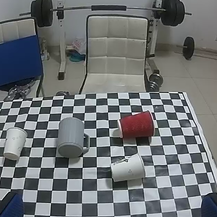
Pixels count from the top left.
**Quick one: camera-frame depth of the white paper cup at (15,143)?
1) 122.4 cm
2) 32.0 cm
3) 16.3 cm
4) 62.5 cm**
4

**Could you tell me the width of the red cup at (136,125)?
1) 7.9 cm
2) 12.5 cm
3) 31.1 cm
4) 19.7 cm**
1

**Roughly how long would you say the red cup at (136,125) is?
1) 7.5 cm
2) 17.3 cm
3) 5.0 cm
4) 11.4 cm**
4

